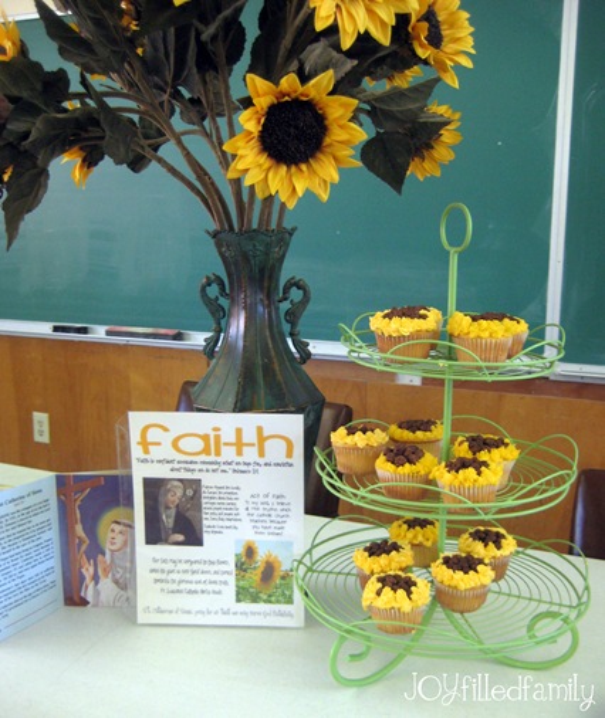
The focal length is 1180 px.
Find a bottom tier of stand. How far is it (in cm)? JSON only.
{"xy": [483, 633], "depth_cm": 125.3}
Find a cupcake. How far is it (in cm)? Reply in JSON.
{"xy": [406, 331], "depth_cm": 120.4}
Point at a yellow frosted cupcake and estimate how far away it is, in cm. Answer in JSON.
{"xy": [482, 337], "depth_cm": 118.8}
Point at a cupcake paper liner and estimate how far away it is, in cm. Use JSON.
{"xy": [406, 345], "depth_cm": 121.3}
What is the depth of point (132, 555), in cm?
129.6
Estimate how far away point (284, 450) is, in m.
1.25
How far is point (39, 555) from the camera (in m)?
1.29
